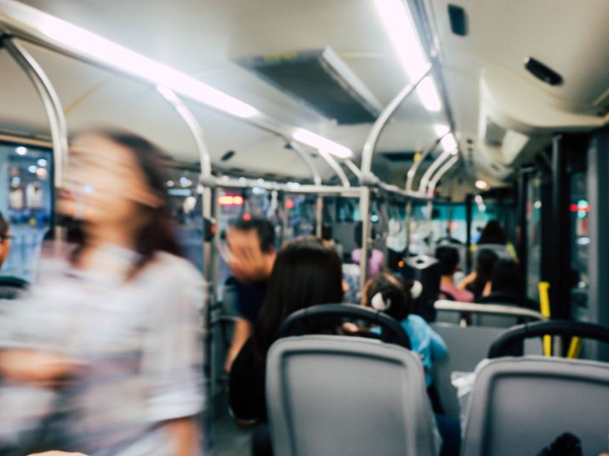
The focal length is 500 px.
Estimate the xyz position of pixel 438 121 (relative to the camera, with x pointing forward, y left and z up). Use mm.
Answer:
(7029, -1900, 1510)

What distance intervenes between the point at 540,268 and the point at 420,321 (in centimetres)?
386

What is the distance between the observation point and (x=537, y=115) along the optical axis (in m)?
3.32

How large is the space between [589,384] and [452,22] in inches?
91.0

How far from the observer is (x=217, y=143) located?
6.33m

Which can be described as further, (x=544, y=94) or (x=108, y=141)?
(x=544, y=94)

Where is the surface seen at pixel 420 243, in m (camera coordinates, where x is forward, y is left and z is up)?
(8.60, -2.01, -0.27)

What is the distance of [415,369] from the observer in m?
1.44

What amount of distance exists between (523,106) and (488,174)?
7603mm

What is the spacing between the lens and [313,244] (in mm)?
2377

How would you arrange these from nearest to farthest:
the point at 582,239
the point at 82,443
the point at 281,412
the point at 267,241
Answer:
the point at 82,443 → the point at 281,412 → the point at 267,241 → the point at 582,239

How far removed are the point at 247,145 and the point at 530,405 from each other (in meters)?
6.04

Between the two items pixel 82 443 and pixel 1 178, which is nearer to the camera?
pixel 82 443

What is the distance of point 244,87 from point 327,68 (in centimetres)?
142

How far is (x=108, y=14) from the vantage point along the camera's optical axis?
3.26 metres

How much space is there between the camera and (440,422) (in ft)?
7.68

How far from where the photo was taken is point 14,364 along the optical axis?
4.20ft

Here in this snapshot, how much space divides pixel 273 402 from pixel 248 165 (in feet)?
20.4

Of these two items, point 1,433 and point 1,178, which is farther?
point 1,178

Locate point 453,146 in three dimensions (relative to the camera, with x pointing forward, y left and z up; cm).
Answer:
(760, -229, 125)

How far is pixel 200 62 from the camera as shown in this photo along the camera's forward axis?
14.1 ft

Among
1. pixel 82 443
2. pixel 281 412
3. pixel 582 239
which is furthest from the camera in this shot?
pixel 582 239

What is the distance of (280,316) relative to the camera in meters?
2.25
